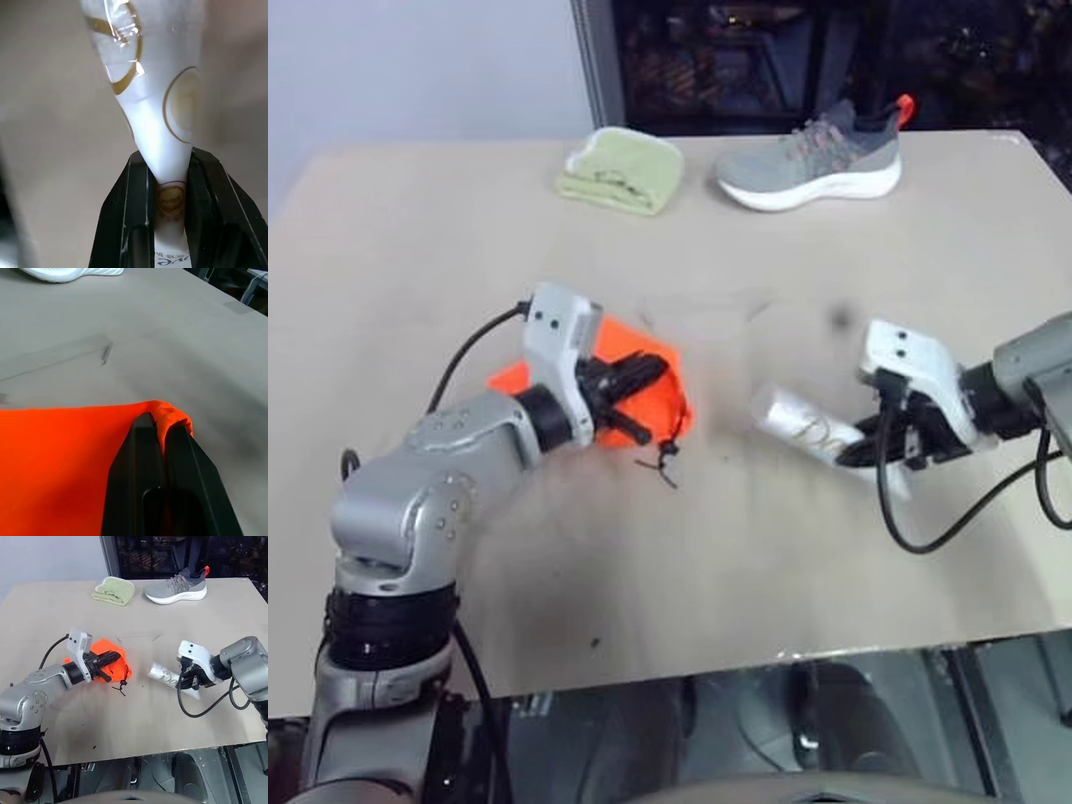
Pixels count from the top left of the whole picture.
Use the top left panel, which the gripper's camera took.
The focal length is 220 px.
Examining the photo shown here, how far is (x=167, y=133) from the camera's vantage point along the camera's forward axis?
6.1 centimetres

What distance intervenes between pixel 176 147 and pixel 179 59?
0.079ft

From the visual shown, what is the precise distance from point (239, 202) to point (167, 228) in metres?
0.025

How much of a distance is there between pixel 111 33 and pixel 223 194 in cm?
5.4

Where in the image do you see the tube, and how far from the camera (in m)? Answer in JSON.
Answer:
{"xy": [160, 101], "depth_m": 0.058}

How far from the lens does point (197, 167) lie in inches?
2.71

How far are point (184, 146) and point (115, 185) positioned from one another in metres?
0.023

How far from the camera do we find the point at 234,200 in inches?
2.31

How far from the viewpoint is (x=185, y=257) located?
0.082m

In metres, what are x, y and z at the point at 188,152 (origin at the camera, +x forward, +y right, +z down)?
(0.066, 0.016, 0.006)

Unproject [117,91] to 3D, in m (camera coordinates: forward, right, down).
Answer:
(0.064, -0.005, -0.012)

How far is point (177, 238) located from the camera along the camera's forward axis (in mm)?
75

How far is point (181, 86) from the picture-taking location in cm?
5.8

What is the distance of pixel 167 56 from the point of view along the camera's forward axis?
0.182ft

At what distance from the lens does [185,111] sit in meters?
0.060
